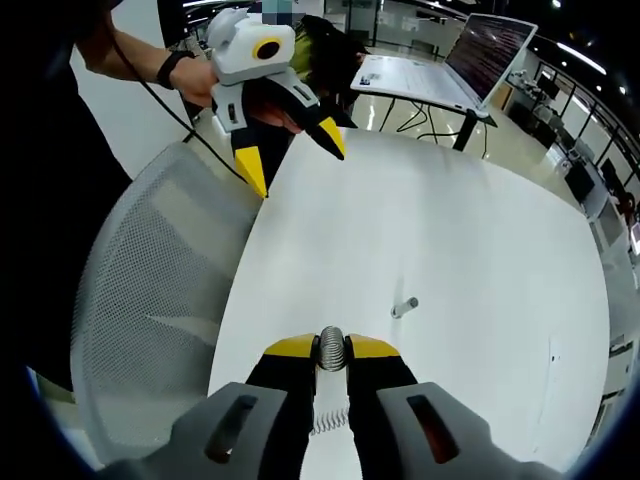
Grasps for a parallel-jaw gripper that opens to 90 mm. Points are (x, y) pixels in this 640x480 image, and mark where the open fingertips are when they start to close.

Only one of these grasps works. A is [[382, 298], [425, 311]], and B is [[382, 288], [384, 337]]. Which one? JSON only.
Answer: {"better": "A", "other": "misses"}

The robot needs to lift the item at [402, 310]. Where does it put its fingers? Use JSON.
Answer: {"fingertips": [[401, 285], [404, 333]]}

